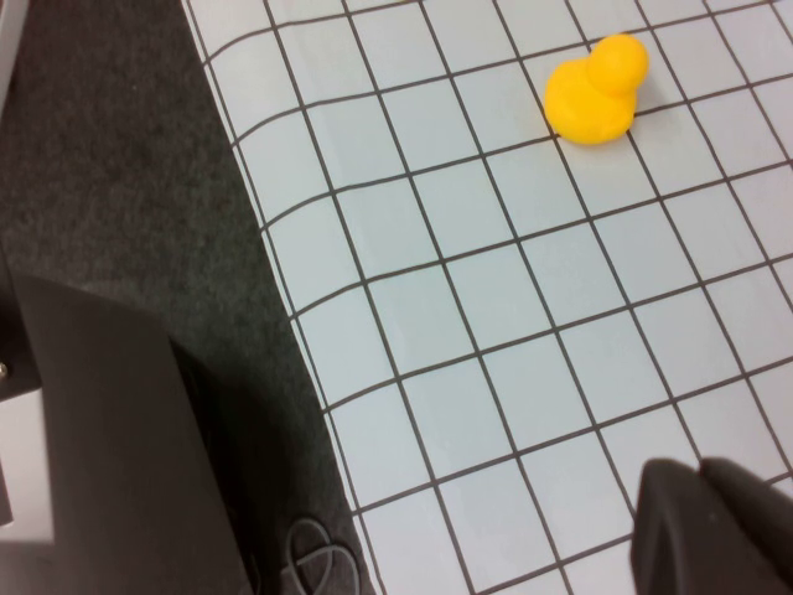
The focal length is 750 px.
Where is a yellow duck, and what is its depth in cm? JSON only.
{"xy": [590, 92], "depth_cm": 37.7}
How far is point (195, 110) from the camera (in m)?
1.287
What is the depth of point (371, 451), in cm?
33.7
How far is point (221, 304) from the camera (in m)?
1.203
